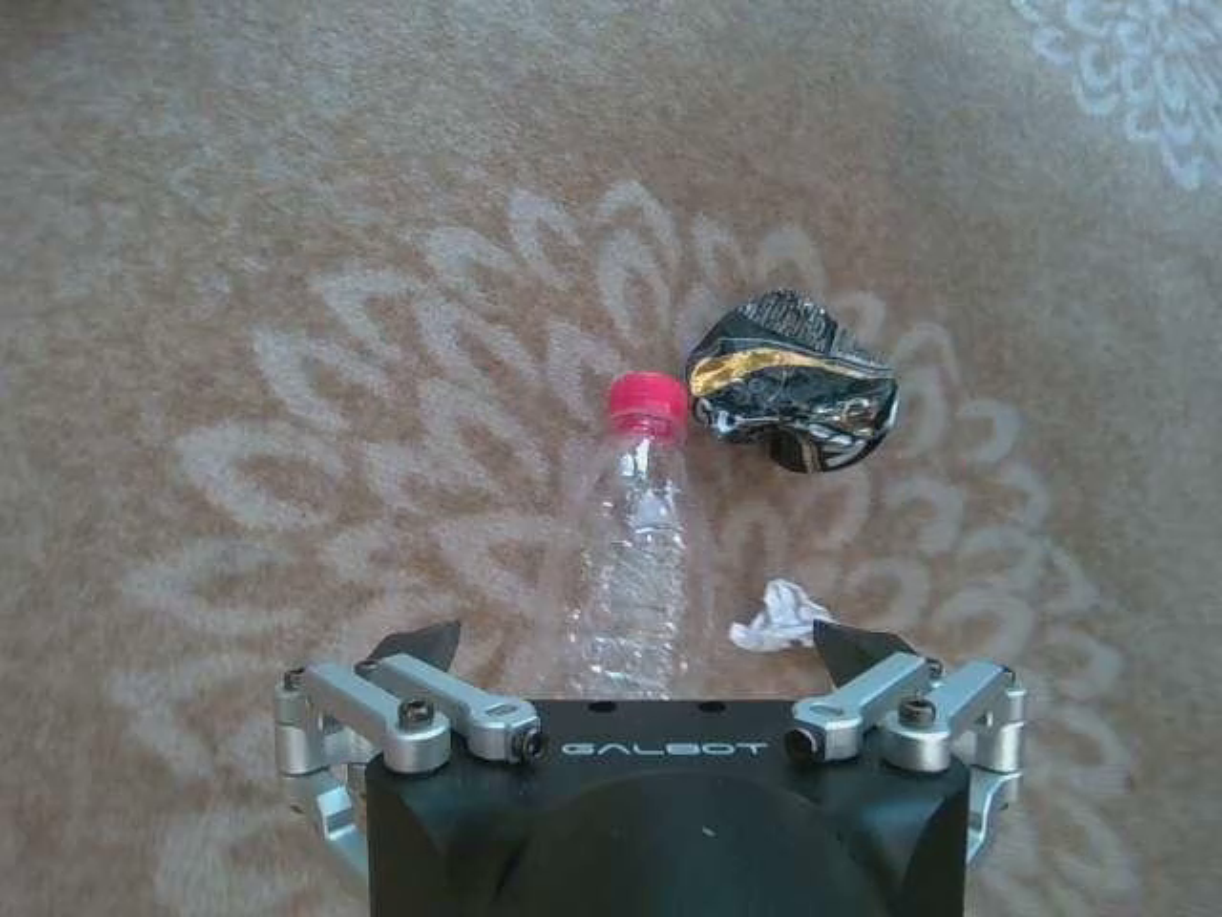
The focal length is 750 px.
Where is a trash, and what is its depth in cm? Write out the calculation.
Pixel: (783, 377)
Endpoints: (717, 325), (864, 455)
Apparent size = √((864 - 717)² + (455 - 325)²) = 196 px
Real size ≈ 9.2 cm
Depth = focal length × real size / apparent size = 750 × 9.2 / 196 = 35.2 cm
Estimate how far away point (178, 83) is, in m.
0.32
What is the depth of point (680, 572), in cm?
30.2
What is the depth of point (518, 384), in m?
0.33
